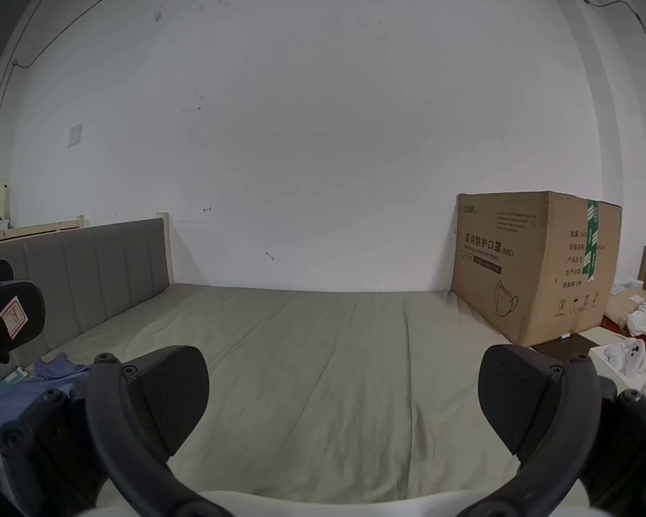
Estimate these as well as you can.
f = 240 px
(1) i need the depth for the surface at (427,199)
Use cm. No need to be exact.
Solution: Roughly 106 cm
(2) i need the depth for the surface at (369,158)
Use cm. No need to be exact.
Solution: Roughly 104 cm
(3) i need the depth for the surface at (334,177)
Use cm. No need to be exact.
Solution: Roughly 107 cm
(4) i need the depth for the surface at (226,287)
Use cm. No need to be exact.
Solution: Roughly 122 cm
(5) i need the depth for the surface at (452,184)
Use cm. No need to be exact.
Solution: Roughly 103 cm
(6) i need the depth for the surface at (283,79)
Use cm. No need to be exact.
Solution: Roughly 97 cm
